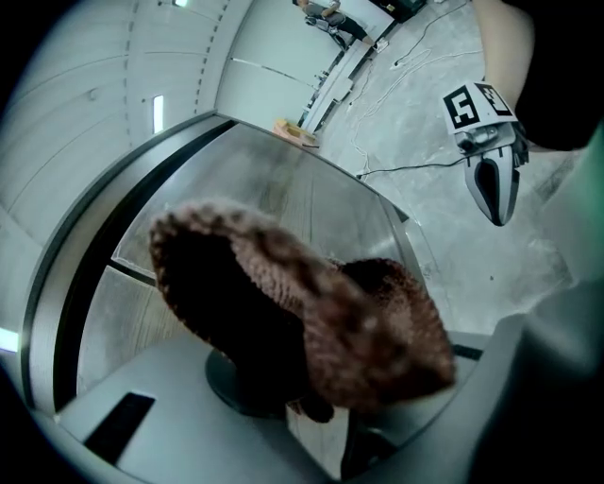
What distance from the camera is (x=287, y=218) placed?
18.8 cm

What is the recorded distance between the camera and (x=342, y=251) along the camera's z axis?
20.6 centimetres

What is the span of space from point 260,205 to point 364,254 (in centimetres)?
18.2

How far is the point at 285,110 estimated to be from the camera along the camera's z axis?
2.410 m

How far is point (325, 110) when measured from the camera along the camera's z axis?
2.308 m

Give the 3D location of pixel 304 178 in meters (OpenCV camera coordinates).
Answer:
(0.001, -0.121, 0.264)

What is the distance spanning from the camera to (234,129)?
0.812 feet

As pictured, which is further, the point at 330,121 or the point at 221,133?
the point at 330,121

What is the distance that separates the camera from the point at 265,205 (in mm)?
182

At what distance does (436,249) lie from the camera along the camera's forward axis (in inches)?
15.00

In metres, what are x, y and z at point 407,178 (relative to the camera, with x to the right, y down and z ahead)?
(0.486, -0.292, 0.553)

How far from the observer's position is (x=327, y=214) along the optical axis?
23.9cm

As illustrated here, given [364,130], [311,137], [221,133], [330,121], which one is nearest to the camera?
[221,133]

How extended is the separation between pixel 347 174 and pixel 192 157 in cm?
37.6

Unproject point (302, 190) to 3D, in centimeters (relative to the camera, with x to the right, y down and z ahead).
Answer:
(-0.2, -8.6, 23.9)

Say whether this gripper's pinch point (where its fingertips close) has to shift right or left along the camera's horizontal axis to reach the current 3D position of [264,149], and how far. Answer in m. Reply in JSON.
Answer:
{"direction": "left", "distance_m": 0.087}

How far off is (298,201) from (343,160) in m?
1.279

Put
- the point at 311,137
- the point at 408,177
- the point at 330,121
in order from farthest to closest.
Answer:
the point at 311,137 > the point at 330,121 > the point at 408,177

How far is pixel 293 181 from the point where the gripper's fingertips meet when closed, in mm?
206

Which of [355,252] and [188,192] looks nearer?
[188,192]

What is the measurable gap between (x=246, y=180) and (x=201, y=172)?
0.064 m

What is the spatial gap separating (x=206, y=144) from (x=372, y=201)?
41.7 cm

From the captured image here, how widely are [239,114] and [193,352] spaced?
4.005 meters

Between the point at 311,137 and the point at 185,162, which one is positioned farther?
the point at 311,137

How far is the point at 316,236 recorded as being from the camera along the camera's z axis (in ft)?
0.647

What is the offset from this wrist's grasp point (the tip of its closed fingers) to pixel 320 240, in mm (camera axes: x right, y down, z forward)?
(15, -53, 87)
